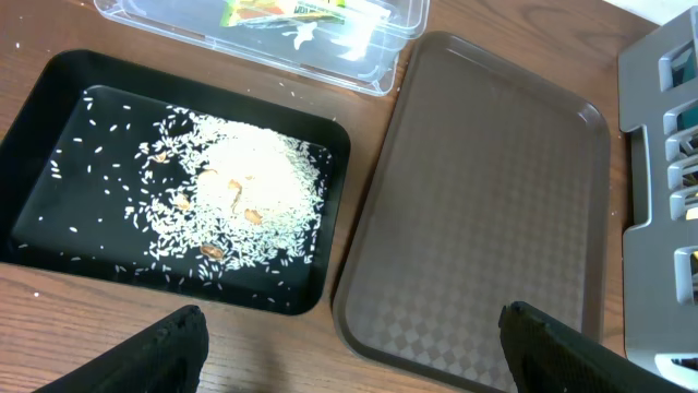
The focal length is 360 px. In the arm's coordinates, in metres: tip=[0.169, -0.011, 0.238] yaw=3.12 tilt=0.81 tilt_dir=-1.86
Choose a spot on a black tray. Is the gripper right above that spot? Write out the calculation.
Black tray: pixel (83, 74)
Going straight down, the gripper lands at: (276, 315)
Gap right in the picture ≈ -0.194 m
Gap up in the picture ≈ 0.212 m
Picture right, in the arm's axes = (cos(yaw), sin(yaw)) = (cos(3.12), sin(3.12)) = (-1.000, 0.022)
Picture up, in the arm's axes = (-sin(yaw), cos(yaw)) = (-0.022, -1.000)
Move = gap right · picture right + gap up · picture up = -0.194 · (-1.000, 0.022) + 0.212 · (-0.022, -1.000) = (0.189, -0.216) m
Target = tip + move = (0.169, -0.011) + (0.189, -0.216) = (0.358, -0.227) m
Distance to move = √(0.189² + (-0.216)²) = 0.287 m
Lined up (within 0.02 m)? 0.287 ≥ 0.02, so no
